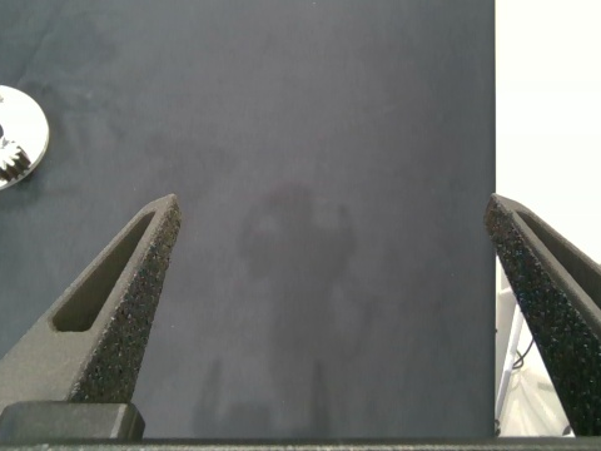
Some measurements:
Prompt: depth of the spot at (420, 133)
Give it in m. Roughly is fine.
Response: 0.55 meters

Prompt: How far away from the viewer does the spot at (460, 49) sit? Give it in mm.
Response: 612 millimeters

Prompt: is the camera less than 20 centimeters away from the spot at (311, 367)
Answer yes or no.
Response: No

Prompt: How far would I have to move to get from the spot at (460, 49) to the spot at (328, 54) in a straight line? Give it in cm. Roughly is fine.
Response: 21 centimeters

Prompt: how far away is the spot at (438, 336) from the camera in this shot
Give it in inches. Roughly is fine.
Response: 18 inches

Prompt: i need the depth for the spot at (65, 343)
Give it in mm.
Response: 74 millimeters

